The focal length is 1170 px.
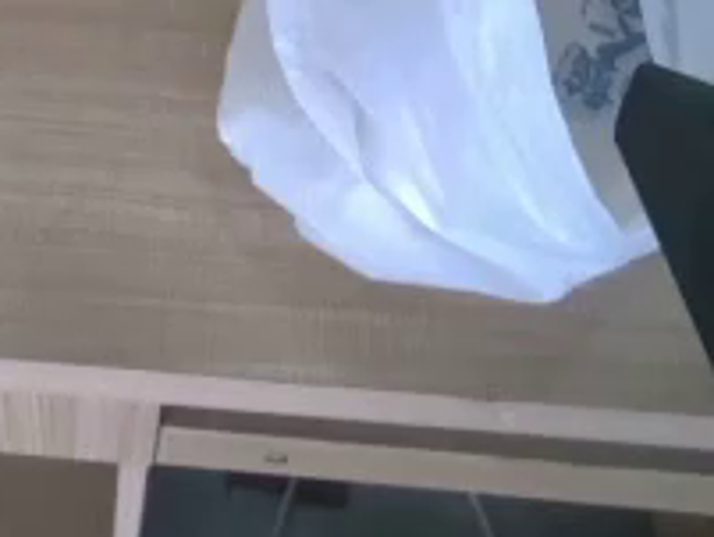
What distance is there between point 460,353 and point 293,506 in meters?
0.71

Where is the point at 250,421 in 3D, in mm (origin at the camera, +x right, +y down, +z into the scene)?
(-46, 63, 497)

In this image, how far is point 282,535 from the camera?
3.648 ft

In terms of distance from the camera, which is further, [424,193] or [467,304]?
[467,304]

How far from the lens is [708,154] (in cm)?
12.2

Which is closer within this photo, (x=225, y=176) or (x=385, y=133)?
(x=385, y=133)

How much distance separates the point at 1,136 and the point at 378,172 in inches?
6.08

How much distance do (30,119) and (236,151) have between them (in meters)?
0.09

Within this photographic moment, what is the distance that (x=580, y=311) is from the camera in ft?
1.55

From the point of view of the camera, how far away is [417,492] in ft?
3.82

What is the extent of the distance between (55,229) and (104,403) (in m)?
0.08

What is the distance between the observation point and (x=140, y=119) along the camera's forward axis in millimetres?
469

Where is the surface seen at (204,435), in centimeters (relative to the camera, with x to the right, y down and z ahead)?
(-6.7, 7.3, 51.7)

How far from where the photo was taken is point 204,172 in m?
0.46

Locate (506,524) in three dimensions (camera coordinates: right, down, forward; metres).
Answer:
(0.127, 0.233, 1.168)

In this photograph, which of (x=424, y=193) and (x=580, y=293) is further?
(x=580, y=293)

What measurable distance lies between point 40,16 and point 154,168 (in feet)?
0.30

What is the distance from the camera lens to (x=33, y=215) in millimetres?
436

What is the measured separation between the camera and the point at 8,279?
420mm

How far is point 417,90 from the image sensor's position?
381mm
